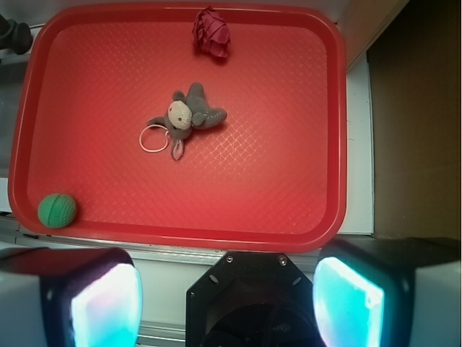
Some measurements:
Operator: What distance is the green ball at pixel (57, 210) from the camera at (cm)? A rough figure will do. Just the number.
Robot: 27
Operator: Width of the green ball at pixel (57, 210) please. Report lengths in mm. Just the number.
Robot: 42
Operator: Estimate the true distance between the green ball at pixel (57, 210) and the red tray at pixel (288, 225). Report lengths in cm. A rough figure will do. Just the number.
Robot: 27
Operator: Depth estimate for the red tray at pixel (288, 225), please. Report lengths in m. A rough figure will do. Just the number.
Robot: 0.29
